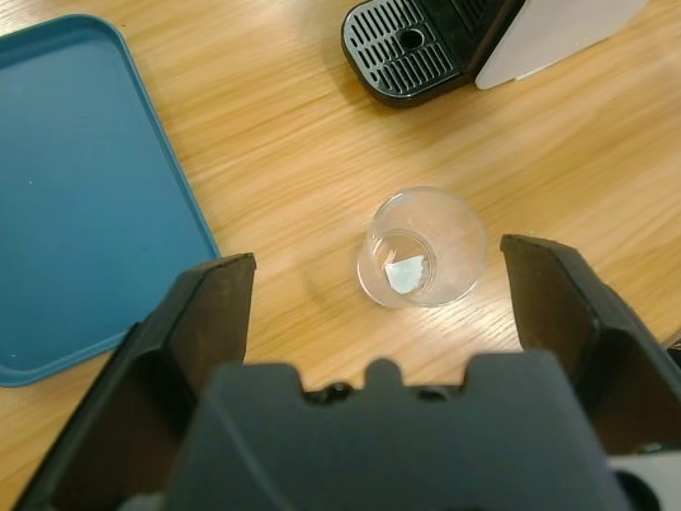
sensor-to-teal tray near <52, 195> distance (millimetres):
283
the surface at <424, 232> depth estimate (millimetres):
297
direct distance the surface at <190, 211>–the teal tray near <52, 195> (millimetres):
93
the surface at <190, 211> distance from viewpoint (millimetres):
289
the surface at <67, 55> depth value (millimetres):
302
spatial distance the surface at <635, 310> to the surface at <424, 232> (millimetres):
203
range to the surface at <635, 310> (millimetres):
307
